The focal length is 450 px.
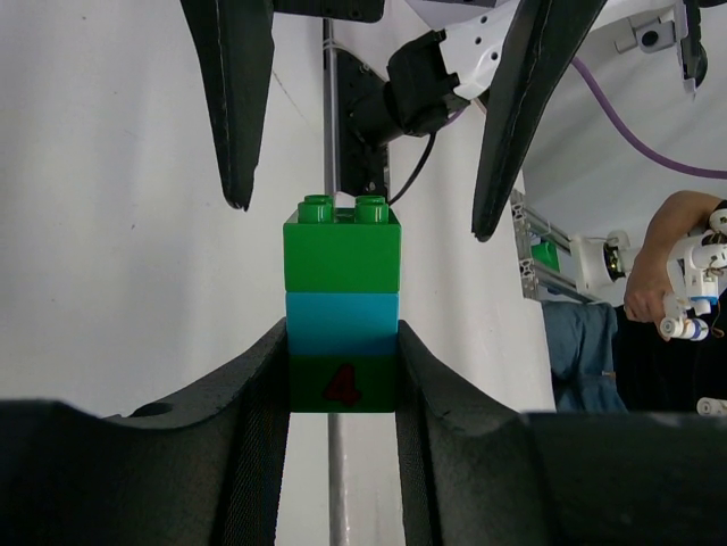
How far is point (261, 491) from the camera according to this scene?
9.7 centimetres

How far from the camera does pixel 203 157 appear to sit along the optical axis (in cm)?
38.5

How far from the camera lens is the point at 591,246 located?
1.05m

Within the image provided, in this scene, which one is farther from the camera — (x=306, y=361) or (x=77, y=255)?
(x=77, y=255)

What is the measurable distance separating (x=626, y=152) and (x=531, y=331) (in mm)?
922

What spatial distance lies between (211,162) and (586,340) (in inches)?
38.79

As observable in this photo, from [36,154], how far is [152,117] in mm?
94

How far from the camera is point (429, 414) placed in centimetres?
7.5

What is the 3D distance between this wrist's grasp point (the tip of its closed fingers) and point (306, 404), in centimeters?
2.9

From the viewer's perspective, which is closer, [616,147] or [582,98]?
[582,98]

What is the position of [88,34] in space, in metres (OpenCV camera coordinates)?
(-0.206, -0.181, 0.331)

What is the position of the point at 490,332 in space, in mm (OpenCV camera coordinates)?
(209, 93, 726)

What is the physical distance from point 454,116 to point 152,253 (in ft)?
1.14

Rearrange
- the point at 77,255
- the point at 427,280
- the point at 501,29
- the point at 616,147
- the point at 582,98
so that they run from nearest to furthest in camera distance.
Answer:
the point at 77,255 → the point at 501,29 → the point at 427,280 → the point at 582,98 → the point at 616,147

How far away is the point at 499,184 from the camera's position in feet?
0.41

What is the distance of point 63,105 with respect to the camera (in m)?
0.31

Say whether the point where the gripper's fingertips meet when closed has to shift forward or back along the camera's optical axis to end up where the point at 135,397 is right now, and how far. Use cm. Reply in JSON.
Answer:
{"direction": "forward", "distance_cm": 15.4}

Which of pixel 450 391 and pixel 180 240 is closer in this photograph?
pixel 450 391

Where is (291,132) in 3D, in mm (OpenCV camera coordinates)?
(-75, -153, 474)

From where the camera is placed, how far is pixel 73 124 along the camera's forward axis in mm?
310

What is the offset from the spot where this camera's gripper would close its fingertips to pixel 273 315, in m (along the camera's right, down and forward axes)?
(-0.075, 0.019, 0.256)

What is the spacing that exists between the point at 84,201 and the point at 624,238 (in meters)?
1.09

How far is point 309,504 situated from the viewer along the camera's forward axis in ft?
1.28

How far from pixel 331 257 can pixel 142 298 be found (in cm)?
25.4

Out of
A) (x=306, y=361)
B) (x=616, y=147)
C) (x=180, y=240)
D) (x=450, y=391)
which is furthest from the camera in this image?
(x=616, y=147)

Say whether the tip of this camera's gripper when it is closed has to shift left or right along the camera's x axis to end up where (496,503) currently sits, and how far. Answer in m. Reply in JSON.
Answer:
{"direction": "right", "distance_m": 0.020}

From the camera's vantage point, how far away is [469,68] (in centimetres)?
42.7
